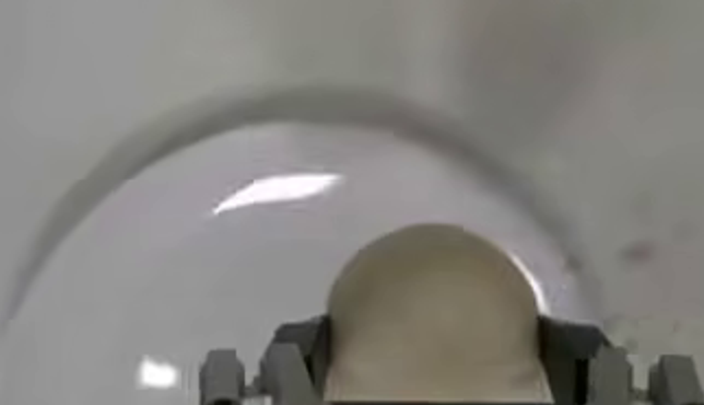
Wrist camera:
Could you estimate how far pixel column 193, row 53 is from the camera? I need it in centimeters. A rough figure will do. Reply in plain English.
Roughly 40 cm.
How far is pixel column 193, row 53 away from pixel column 143, row 322? I need it in centimeters. A rough figure will do. Reply in plain English.
approx 15 cm
Distance between pixel column 423, row 180 and pixel column 256, row 285 please
I need it in centimeters. A rough figure will do. Reply in plain English.
Looks like 11 cm.
Camera-to-pixel column 108, row 211 range? I need it in centimeters. A rough figure will do. Reply in plain English.
It's about 38 cm away.
Please report the distance between the lens and pixel column 143, row 322. I need it in centimeters. A rough figure will do. Reply in plain English.
Roughly 39 cm.
I'm wondering how far pixel column 619, row 97 is from pixel column 300, row 233. I need it in centimeters. A rough figure will do. Reply in plain English.
Somewhere around 21 cm.
Tell me how far into the scene pixel column 256, row 285 sits, measured from the camera. I need it in centimeters. A rough figure will do. Reply in plain English.
Somewhere near 39 cm.
